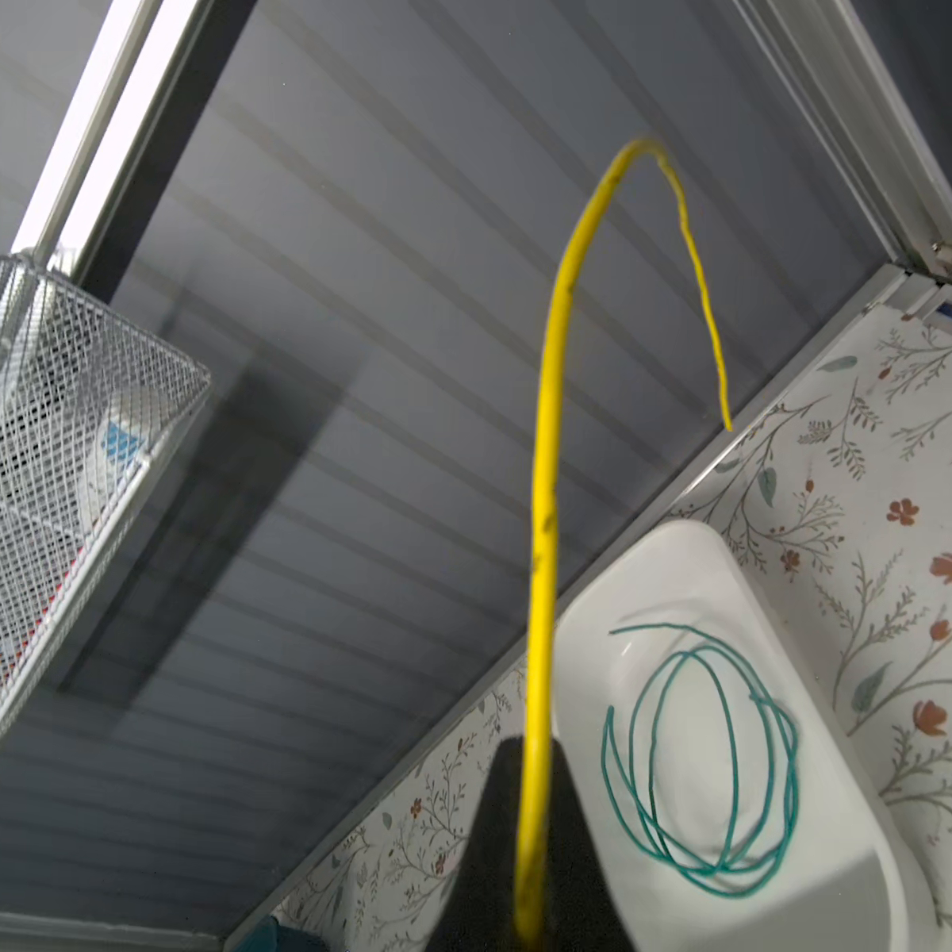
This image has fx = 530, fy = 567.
Question: the depth at the white tray near x=697, y=532 (cm)? Number only.
Answer: 34.9

Question: For the white tray near x=697, y=532, what's the left/right correction for the gripper (cm)? Number only. Count right as positive.
Answer: +11.2

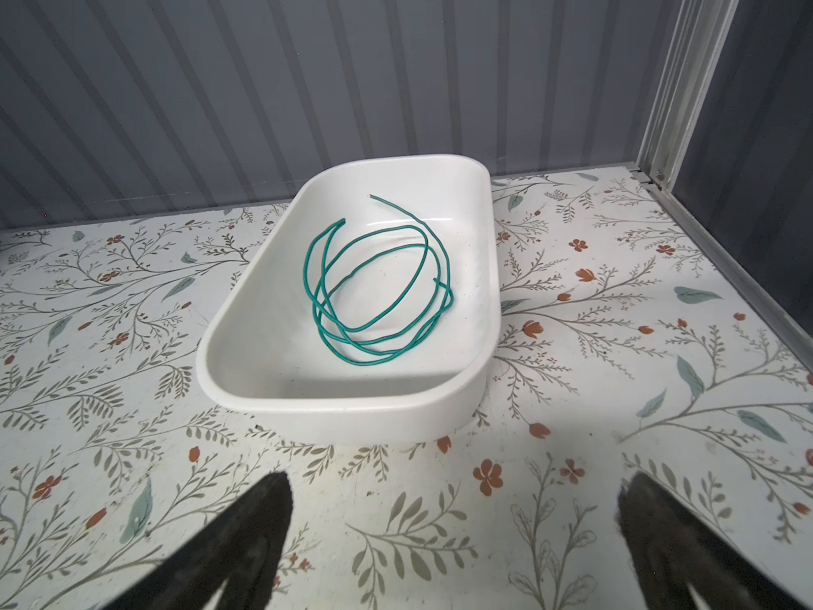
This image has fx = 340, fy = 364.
Question: the depth at the white tray near x=346, y=418 (cm)? Number only.
Answer: 15.8

Question: For the white tray near x=346, y=418, what's the left/right correction for the gripper (cm)? Number only. Count right as positive.
Answer: -4.9

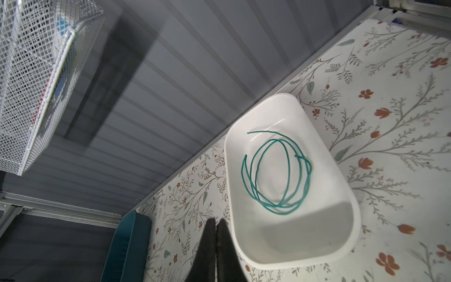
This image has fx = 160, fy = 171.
Question: the depth at the white tray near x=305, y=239 (cm)? Number only.
Answer: 22.2

Question: For the white tray, what's the left/right correction for the gripper (cm)? Number only. Positive means right.
Answer: +12.5

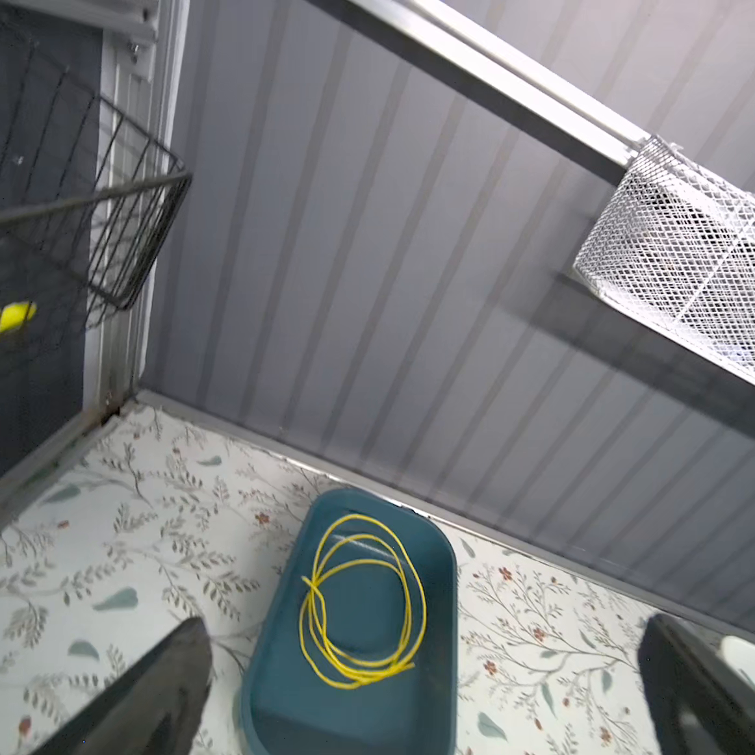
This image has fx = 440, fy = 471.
Question: the depth at the teal tray near x=341, y=729 (cm)? Number only.
Answer: 35.8

Question: For the teal tray near x=341, y=729, what's the left/right correction for the gripper (cm)? Number only. Positive means right.
Answer: -6.6

